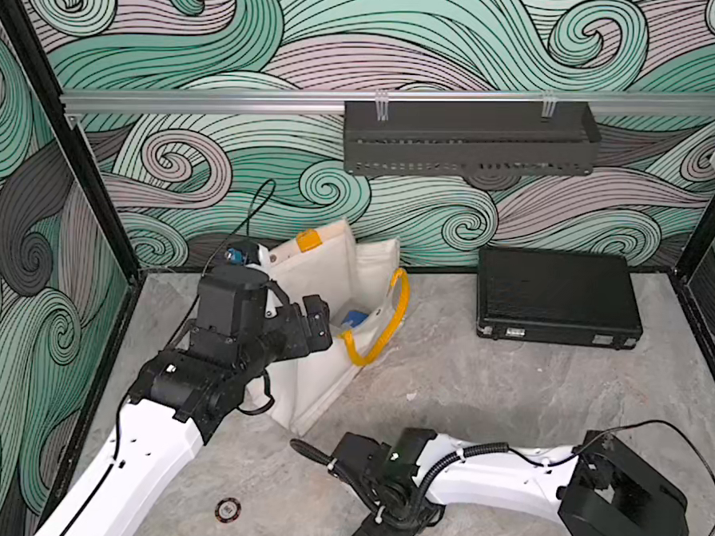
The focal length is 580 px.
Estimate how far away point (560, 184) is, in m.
1.125
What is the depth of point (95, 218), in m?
1.135
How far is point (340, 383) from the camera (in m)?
1.052
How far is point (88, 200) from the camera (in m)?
1.105
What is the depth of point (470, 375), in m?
1.073
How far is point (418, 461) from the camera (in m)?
0.631
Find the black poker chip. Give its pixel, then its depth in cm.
(228, 510), 90.0 cm
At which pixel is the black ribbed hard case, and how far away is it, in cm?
(520, 283), 113.1 cm
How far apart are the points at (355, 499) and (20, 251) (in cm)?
65.2
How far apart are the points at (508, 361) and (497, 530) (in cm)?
32.4
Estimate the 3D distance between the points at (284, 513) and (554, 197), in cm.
77.6
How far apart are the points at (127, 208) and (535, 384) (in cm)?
86.7
